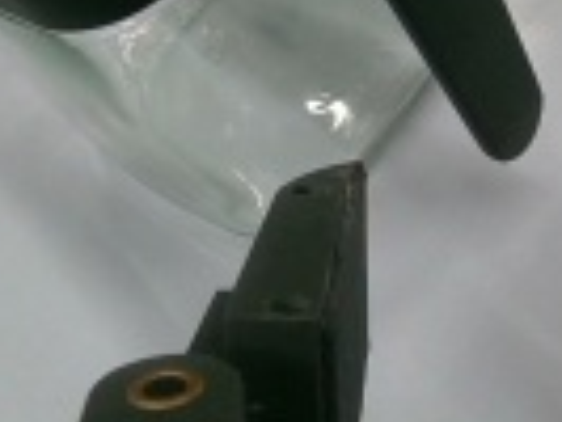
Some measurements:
how far apart pixel (x=521, y=301) and pixel (x=555, y=162)
(in millimeters) A rough figure will do. Format: JSON
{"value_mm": 30}
Quick one: depth of pixel (x=555, y=162), in millimeters? A rough figure will do. Format: JSON
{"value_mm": 170}
depth check: pixel (x=120, y=192) vs pixel (x=462, y=132), which is farther
Format: JSON
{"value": "pixel (x=120, y=192)"}
Pixel (x=420, y=411) from pixel (x=183, y=242), distance, in millimeters? A rough figure will do. Format: JSON
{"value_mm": 66}
What is the distance between the camera and pixel (x=183, y=242), in millimeters? A rough figure will do. Format: JSON
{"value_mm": 197}
Any idea how far pixel (x=120, y=192) is from pixel (x=35, y=301), in millimeters? A rough figure will do. Format: JSON
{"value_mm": 29}
What's the depth to pixel (x=521, y=301), in millimeters? A rough figure will do. Format: JSON
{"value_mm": 159}
Is pixel (x=420, y=411) further away from the camera than pixel (x=35, y=301)? Format: JSON
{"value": false}
